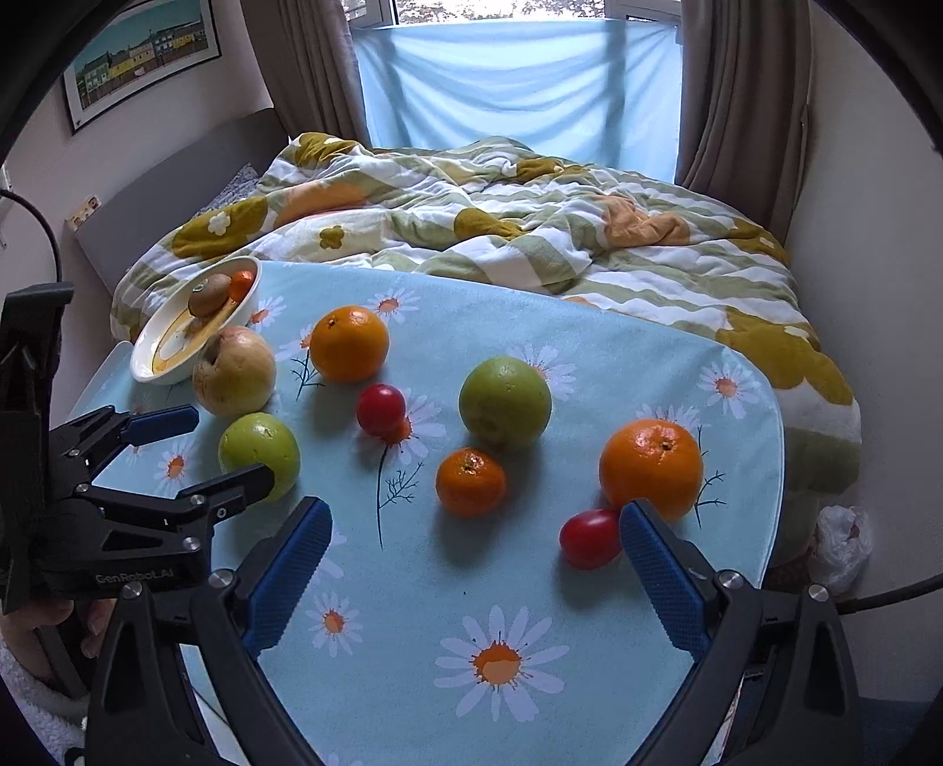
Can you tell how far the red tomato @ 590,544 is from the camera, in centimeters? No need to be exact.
The camera is 16 centimeters from the red tomato @ 590,544.
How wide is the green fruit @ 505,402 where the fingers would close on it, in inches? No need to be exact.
Around 2 inches, I'd say.
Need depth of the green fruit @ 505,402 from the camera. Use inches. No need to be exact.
Looks like 7 inches.
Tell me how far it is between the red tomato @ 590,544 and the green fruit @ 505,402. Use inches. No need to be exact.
Around 3 inches, point to point.
